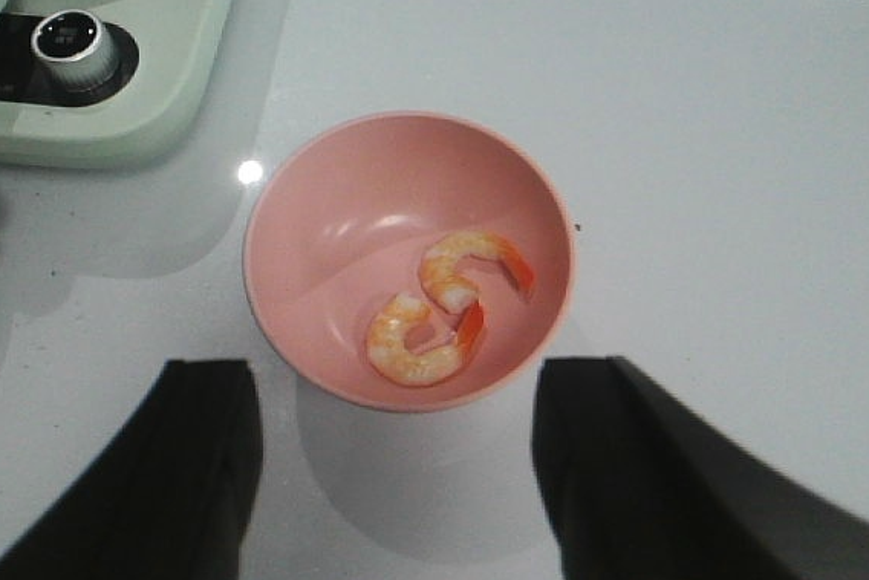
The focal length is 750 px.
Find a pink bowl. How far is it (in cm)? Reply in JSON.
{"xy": [348, 215], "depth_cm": 35.2}
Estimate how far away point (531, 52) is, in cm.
42.9
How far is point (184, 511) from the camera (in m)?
0.08
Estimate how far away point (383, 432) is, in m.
0.33
